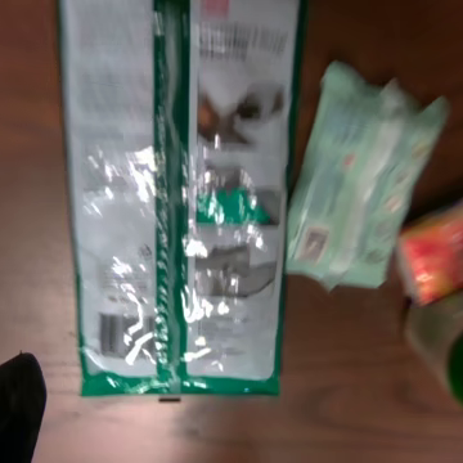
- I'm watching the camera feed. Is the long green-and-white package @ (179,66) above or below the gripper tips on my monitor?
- above
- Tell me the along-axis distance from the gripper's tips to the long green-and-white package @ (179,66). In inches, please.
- approximately 6.8 inches
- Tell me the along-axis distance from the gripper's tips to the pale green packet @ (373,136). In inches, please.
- approximately 6.9 inches
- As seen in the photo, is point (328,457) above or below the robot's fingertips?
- below
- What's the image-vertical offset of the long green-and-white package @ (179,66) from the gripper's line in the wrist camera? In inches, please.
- 2.3 inches up
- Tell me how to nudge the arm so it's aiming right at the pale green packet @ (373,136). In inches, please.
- 3.0 inches right and 0.7 inches up
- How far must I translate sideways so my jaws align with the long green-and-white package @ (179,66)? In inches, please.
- 1.4 inches left
